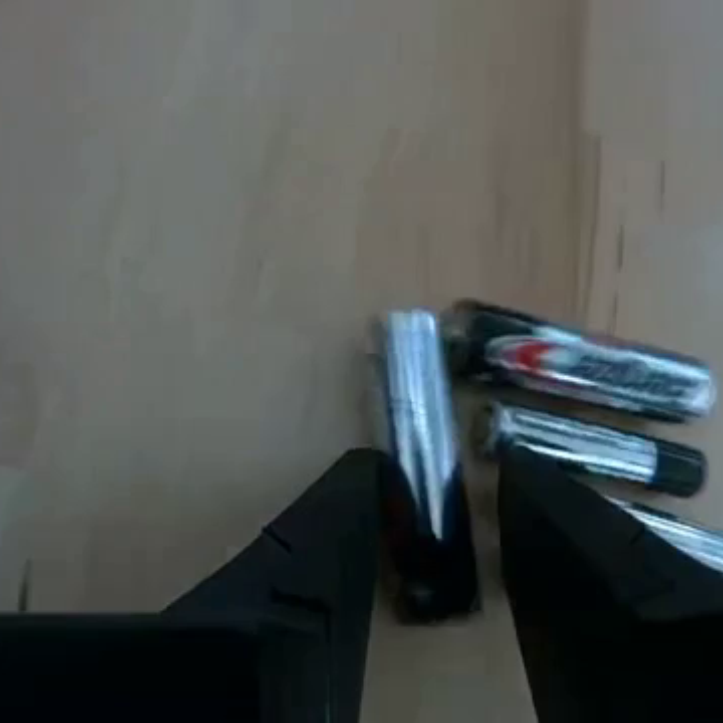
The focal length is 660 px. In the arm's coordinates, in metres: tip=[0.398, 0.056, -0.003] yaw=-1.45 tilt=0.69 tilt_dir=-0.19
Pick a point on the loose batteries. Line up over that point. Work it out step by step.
Loose batteries: pixel (577, 434)
Going straight down, the gripper lands at: (424, 476)
Offset right in the image ≈ 0.027 m
Offset up in the image ≈ 0.008 m
Image right, in the arm's axes = (cos(yaw), sin(yaw)) = (cos(-1.45), sin(-1.45)) = (0.121, -0.993)
Image up, in the arm's axes = (-sin(yaw), cos(yaw)) = (0.993, 0.121)
Move = offset right × image right + offset up × image up = 0.027 × (0.121, -0.993) + 0.008 × (0.993, 0.121) = (0.011, -0.026) m
Target = tip + move = (0.398, 0.056) + (0.011, -0.026) = (0.409, 0.030) m
Length of the move = √(0.011² + (-0.026)²) = 0.028 m
Lined up before moving (within 0.02 m)? 0.028 ≥ 0.02, so no
